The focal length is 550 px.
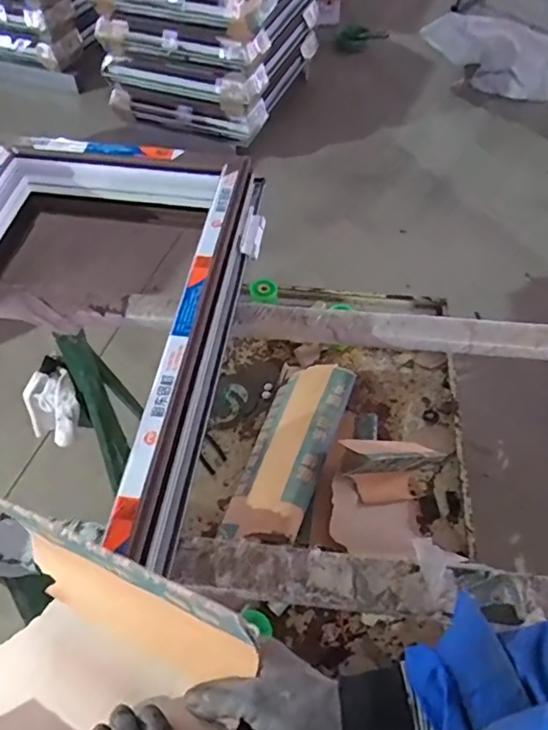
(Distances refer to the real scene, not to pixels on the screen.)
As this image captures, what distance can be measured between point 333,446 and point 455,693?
0.58 meters

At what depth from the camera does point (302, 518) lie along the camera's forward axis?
2.859ft

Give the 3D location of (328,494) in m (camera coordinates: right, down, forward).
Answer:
(0.091, 0.215, 0.910)

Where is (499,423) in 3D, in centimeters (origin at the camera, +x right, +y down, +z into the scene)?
(67.9, 17.6, 164.8)

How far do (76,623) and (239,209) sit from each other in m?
0.67

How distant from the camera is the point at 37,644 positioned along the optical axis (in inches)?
20.13

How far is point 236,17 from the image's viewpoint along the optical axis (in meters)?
2.39

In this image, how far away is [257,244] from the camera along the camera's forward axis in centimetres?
95.1

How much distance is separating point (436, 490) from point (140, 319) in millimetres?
604

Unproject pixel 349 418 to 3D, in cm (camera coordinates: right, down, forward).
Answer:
(14.5, 10.4, 105.8)

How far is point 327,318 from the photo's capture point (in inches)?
36.85

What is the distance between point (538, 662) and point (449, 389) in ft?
2.40

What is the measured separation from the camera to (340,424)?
39.72 inches

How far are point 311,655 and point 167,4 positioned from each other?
8.722 ft

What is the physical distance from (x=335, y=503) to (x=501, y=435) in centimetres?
96.1

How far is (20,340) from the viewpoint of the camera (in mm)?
2204

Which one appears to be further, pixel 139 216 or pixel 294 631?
pixel 139 216

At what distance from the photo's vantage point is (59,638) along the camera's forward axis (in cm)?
50.6

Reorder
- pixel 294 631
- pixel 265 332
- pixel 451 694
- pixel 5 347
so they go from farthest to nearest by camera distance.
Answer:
pixel 5 347 > pixel 265 332 > pixel 294 631 > pixel 451 694

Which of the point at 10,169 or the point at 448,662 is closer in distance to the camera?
the point at 448,662

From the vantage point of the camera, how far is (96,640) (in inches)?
19.44

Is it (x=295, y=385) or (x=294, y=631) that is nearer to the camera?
(x=294, y=631)

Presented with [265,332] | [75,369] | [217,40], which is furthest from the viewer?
[217,40]
